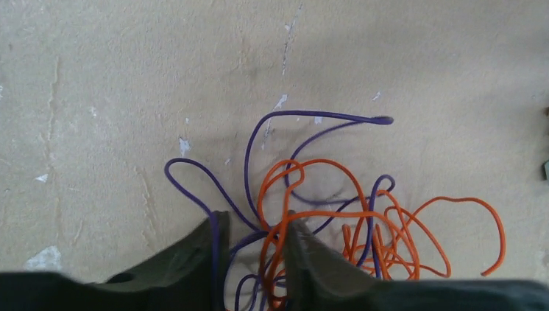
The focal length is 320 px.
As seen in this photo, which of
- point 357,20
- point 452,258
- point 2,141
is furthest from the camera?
point 452,258

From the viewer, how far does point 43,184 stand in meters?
0.142

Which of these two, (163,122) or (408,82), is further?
(408,82)

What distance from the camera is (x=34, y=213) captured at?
14.2 cm

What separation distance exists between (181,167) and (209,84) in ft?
0.141

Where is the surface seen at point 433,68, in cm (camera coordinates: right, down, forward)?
(9.3, -5.0, 18.6)

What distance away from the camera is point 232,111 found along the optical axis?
159mm

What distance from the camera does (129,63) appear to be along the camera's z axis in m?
0.144

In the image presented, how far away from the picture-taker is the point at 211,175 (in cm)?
16.1

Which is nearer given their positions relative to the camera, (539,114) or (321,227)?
(321,227)

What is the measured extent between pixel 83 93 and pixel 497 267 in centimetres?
28.1

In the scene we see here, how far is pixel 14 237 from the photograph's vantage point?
0.464 ft

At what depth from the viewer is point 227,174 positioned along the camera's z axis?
0.163 meters

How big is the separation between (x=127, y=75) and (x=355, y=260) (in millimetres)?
159

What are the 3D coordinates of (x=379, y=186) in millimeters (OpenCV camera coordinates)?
(62, 19, 188)

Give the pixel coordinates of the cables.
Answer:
(358, 238)

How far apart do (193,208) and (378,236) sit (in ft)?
0.364

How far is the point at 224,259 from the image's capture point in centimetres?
11.6
